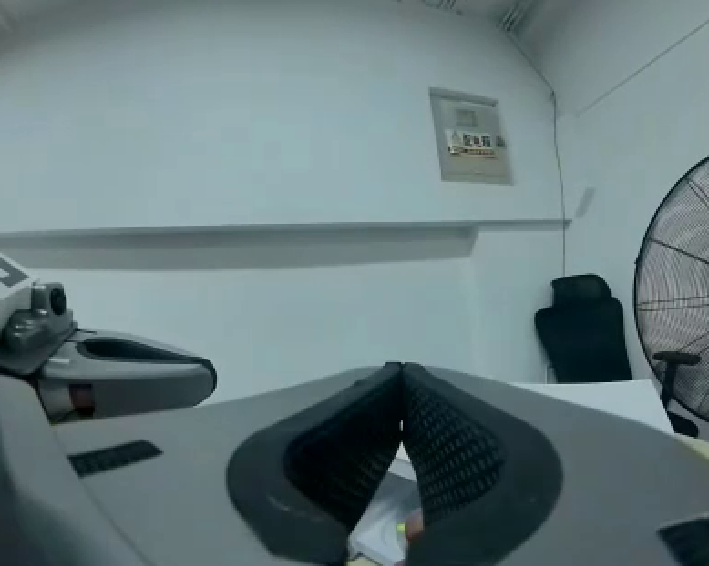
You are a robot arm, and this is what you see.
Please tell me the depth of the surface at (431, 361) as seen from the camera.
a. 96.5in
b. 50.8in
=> b.
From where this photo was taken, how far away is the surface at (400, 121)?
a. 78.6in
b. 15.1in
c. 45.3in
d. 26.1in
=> c.
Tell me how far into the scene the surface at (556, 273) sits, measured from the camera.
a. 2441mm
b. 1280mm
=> b.
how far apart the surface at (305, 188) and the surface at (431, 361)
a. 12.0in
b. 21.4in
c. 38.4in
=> c.
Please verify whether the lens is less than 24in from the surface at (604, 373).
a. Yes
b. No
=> b.
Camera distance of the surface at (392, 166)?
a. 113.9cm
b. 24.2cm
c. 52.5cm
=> a.
